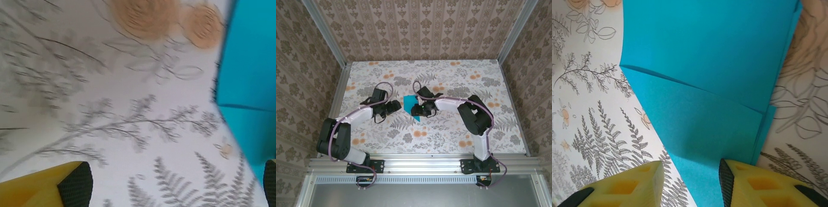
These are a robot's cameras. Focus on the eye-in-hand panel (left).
1. gripper pushed 70 mm where it points... still short of the teal paper at pixel column 273, row 60? Return a boolean.
True
2. What is the lateral distance, with direction, from the gripper tips to the teal paper at pixel column 273, row 60? Reply in plain English.
Close to 75 mm to the right.
